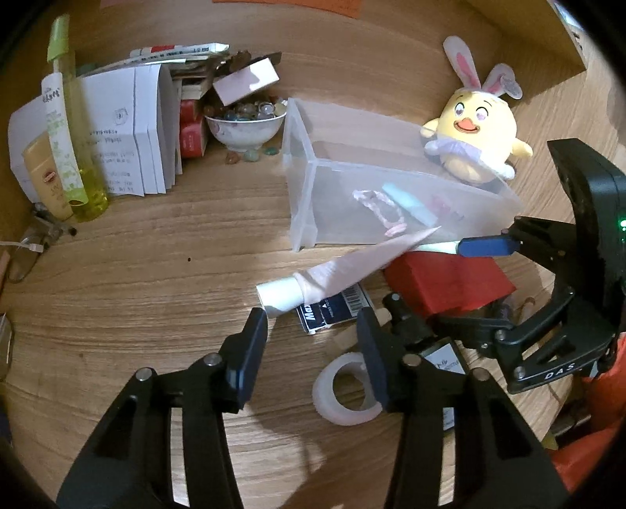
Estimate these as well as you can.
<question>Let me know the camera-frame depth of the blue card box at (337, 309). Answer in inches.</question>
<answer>about 5.9 inches</answer>
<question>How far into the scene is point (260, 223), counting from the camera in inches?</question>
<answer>about 7.9 inches</answer>
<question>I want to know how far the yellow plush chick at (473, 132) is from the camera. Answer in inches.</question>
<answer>about 11.2 inches</answer>
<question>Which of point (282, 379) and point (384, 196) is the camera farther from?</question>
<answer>point (384, 196)</answer>
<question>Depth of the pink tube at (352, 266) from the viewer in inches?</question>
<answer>about 6.3 inches</answer>
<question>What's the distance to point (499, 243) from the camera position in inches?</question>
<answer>about 6.2 inches</answer>
